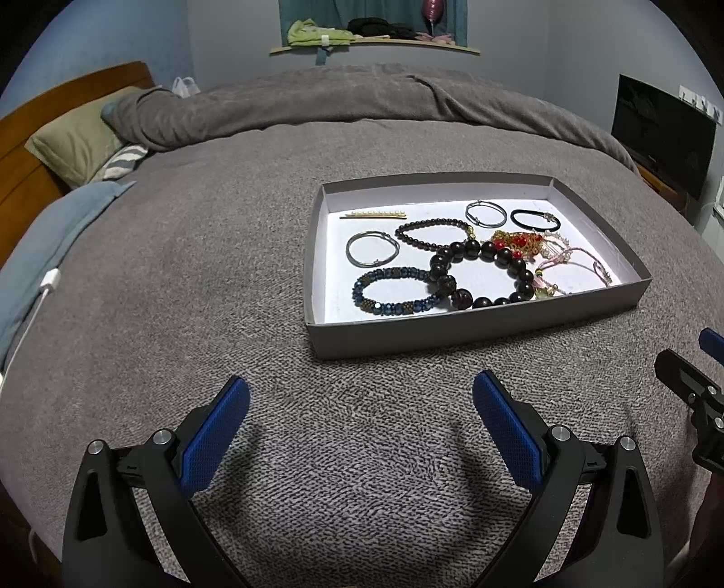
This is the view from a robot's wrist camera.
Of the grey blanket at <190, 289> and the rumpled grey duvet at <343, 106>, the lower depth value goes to the grey blanket.
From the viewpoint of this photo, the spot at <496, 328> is 15.4cm away.
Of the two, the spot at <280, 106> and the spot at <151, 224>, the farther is the spot at <280, 106>.
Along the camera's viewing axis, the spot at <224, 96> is 70.9cm out.
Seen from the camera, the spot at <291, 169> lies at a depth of 38.9cm.
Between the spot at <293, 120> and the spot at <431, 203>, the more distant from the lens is the spot at <293, 120>.
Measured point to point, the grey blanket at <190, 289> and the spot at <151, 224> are 21.9cm apart.
